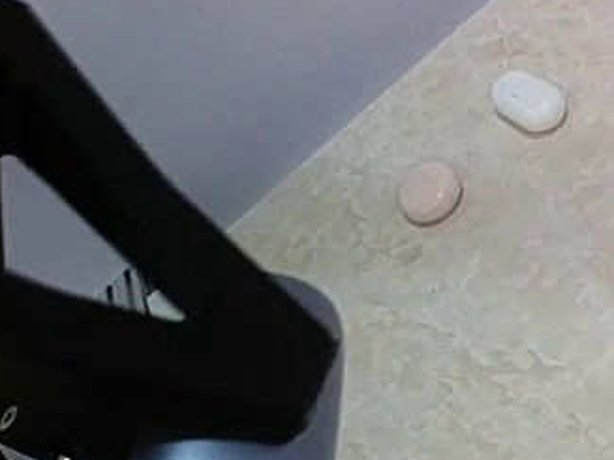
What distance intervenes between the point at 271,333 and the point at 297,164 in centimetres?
59.4

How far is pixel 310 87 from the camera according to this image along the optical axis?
62.0cm

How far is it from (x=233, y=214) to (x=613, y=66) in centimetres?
40.5

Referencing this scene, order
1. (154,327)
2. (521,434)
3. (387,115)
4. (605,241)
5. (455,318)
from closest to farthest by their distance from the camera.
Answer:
(154,327), (521,434), (605,241), (455,318), (387,115)

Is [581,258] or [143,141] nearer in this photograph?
[581,258]

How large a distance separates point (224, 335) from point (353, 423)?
35.6 centimetres

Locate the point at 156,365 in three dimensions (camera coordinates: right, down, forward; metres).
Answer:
(-0.016, 0.015, 0.068)

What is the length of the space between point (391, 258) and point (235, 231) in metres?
0.188

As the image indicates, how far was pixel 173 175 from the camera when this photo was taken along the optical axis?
0.625 metres

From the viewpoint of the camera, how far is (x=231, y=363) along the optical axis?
0.072 metres

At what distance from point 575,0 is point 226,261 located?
0.523 meters

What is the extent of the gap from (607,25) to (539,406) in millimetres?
307

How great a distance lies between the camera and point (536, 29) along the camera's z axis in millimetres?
509

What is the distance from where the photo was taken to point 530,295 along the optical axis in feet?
1.257

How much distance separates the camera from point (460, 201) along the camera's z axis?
1.504ft

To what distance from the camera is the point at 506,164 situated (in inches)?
17.79

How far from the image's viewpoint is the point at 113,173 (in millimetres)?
83

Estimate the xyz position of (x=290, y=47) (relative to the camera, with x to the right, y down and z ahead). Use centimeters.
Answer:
(-1.4, -17.2, 59.0)

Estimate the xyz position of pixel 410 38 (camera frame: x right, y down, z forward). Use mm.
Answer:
(106, -192, 623)

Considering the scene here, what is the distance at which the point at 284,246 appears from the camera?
54.9 cm

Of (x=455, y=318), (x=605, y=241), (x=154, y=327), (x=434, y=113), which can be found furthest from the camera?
(x=434, y=113)

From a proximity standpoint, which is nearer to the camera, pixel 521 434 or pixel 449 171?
pixel 521 434

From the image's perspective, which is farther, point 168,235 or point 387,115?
point 387,115
